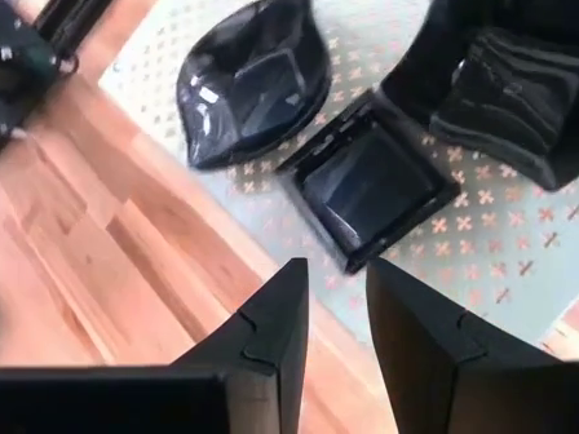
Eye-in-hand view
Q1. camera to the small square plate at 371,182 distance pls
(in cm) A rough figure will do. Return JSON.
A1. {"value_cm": 20}

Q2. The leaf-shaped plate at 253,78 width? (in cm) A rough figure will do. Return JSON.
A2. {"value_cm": 9}

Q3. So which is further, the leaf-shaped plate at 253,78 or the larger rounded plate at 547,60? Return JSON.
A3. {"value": "leaf-shaped plate"}

